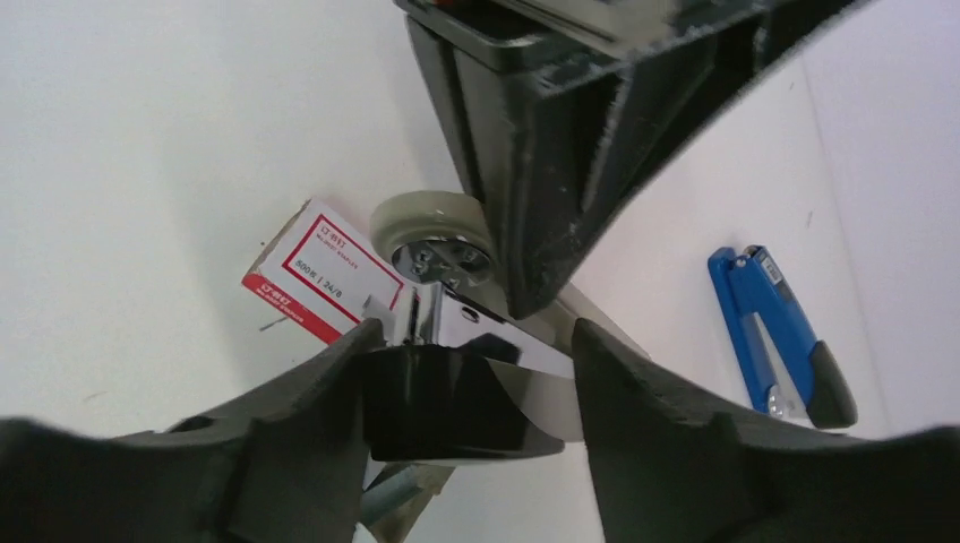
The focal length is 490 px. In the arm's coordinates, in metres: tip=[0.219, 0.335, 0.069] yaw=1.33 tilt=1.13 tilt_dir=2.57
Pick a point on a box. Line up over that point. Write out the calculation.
Box: at (318, 274)
Spot straight below the gripper: (388, 330)
Error right in the picture ≈ -0.036 m
Error up in the picture ≈ 0.019 m
Picture right, in the arm's axes = (cos(yaw), sin(yaw)) = (cos(1.33), sin(1.33)) = (0.238, 0.971)
Picture up, in the arm's axes = (-sin(yaw), cos(yaw)) = (-0.971, 0.238)
Move = error right × picture right + error up × picture up = -0.036 × (0.238, 0.971) + 0.019 × (-0.971, 0.238) = (-0.027, -0.030) m
New position = tip + move = (0.219, 0.335) + (-0.027, -0.030) = (0.192, 0.305) m
Distance to move = √((-0.027)² + (-0.030)²) = 0.040 m
Lined up to begin with (within 0.02 m)? 0.040 ≥ 0.02, so no
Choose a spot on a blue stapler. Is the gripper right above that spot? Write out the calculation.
Blue stapler: at (751, 287)
Spot straight below the gripper: (388, 330)
Error right in the picture ≈ 0.273 m
Error up in the picture ≈ 0.032 m
Picture right, in the arm's axes = (cos(yaw), sin(yaw)) = (cos(1.33), sin(1.33)) = (0.238, 0.971)
Picture up, in the arm's axes = (-sin(yaw), cos(yaw)) = (-0.971, 0.238)
Move = error right × picture right + error up × picture up = 0.273 × (0.238, 0.971) + 0.032 × (-0.971, 0.238) = (0.034, 0.273) m
New position = tip + move = (0.219, 0.335) + (0.034, 0.273) = (0.253, 0.608) m
Distance to move = √(0.034² + 0.273²) = 0.275 m
Lined up (within 0.02 m)? 0.275 ≥ 0.02, so no
